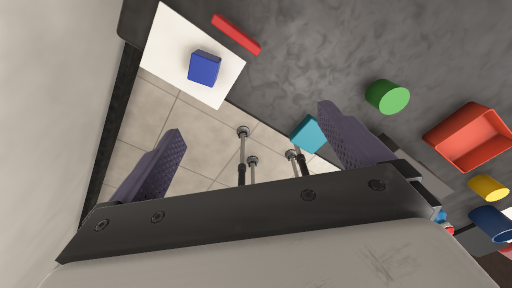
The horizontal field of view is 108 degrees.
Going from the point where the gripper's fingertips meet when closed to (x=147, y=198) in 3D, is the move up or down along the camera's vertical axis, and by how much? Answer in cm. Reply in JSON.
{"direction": "down", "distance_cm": 4.4}

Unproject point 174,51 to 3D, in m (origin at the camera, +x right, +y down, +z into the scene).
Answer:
(-0.162, -0.184, 0.372)

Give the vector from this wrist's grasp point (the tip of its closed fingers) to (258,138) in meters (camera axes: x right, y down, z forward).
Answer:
(0.025, -0.027, 1.258)

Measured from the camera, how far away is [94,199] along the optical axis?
164.5 centimetres

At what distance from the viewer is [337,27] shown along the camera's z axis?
362mm

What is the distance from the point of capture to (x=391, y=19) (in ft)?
1.171

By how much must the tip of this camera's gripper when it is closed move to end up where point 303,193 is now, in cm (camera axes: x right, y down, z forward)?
(2.2, 3.0, -9.2)

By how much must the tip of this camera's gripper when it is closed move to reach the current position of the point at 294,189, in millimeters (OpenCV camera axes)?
(19, 30, -90)

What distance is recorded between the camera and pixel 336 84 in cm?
42.5

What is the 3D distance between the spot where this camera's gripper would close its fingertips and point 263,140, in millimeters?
1271

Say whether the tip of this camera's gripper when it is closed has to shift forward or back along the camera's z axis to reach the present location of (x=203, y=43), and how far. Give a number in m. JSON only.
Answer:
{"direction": "forward", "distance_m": 0.213}

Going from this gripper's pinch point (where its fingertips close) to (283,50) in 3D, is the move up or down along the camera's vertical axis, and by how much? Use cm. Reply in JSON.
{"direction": "up", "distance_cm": 17.6}

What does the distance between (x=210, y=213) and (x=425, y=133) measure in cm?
64.9

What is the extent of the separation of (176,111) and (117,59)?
0.417 metres

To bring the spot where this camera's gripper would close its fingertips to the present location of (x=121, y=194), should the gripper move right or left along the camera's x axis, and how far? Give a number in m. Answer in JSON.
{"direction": "left", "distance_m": 0.062}

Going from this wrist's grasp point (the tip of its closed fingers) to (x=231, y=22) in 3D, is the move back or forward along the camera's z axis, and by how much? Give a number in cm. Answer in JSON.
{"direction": "forward", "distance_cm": 19.4}

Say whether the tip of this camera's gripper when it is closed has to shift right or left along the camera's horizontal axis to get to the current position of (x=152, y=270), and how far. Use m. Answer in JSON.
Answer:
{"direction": "left", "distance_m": 0.020}

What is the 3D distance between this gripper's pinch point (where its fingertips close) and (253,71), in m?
0.290

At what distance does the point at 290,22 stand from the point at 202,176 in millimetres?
1461

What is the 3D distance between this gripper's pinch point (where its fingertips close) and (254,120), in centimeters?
118.1
